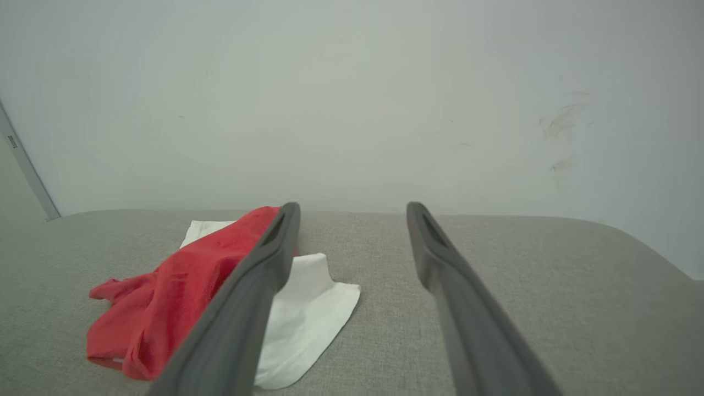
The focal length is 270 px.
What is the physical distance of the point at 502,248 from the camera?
0.34m

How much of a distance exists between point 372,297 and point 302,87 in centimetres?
46.4

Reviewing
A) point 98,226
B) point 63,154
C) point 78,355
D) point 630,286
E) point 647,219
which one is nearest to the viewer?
point 78,355

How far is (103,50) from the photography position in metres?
0.60

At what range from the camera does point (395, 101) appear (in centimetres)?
55.1

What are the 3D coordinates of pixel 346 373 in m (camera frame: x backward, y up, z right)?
(-0.207, -0.141, -0.003)

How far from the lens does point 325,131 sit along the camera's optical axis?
0.60 m

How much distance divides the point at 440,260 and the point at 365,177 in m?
0.56

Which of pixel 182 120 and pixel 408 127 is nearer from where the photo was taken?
pixel 408 127

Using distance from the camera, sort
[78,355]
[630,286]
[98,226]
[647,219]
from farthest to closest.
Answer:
[647,219] > [98,226] > [630,286] > [78,355]

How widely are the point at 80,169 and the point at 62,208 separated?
0.22 metres

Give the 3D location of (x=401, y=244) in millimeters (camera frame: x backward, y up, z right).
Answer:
(-359, -66, 69)

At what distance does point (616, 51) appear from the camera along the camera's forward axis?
17.77 inches

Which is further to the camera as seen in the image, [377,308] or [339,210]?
[339,210]

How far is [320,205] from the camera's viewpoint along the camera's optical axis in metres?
0.68

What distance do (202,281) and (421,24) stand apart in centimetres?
53.8

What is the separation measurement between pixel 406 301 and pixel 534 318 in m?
0.12

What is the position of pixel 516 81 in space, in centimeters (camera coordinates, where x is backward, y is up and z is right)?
(-50.1, 21.6, 31.7)

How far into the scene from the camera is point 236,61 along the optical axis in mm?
570

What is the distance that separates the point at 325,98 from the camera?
0.57 meters

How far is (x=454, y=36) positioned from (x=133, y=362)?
2.022 feet

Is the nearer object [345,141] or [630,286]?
[630,286]

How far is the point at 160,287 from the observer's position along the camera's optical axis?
0.674 ft
